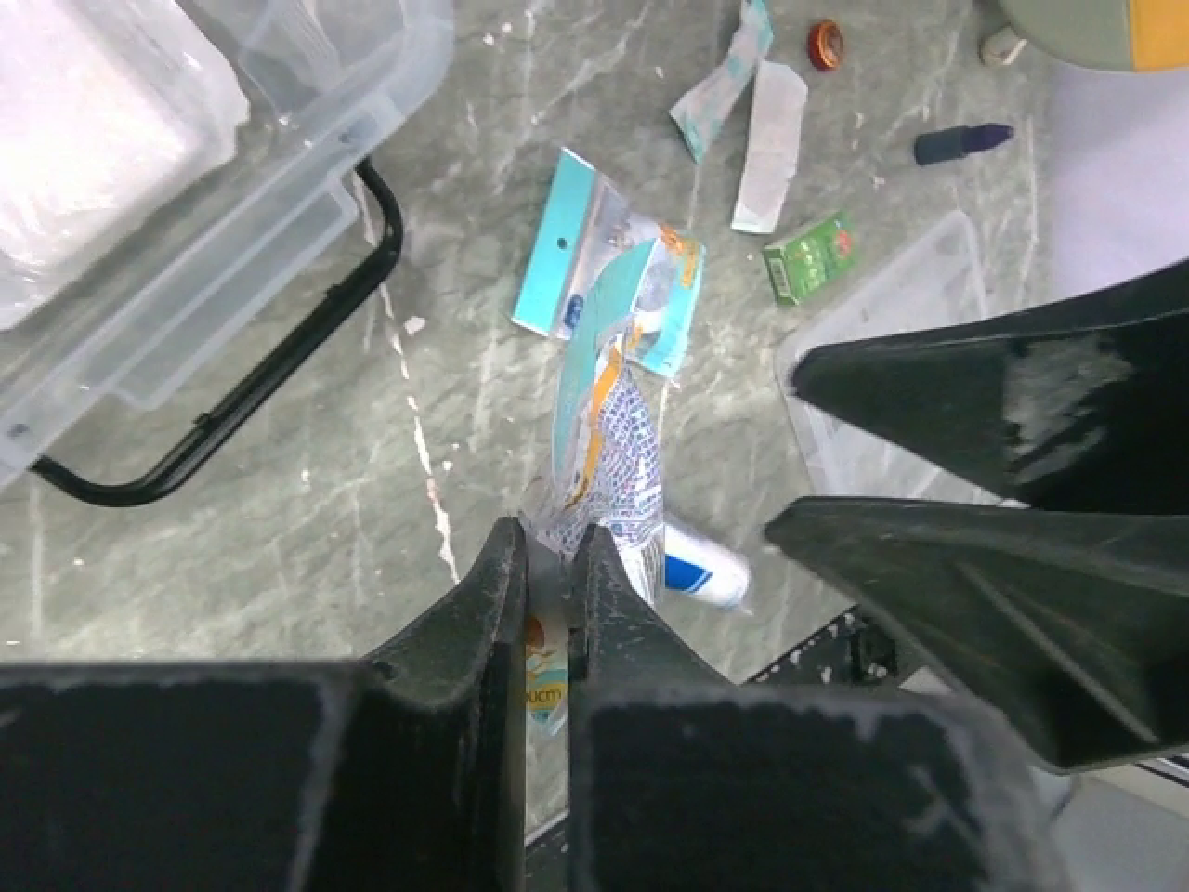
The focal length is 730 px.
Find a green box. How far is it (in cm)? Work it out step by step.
Position in the image: (807, 261)
Endpoints: (799, 233), (823, 285)
Apparent size = √((823 - 799)² + (285 - 233)²) = 57 px
True size ≈ 3.3 cm
Distance = focal length · true size / apparent size = 730 · 3.3 / 57 = 42.3 cm
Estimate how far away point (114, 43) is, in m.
0.216
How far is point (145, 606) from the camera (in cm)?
24.9
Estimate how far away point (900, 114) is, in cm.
47.1
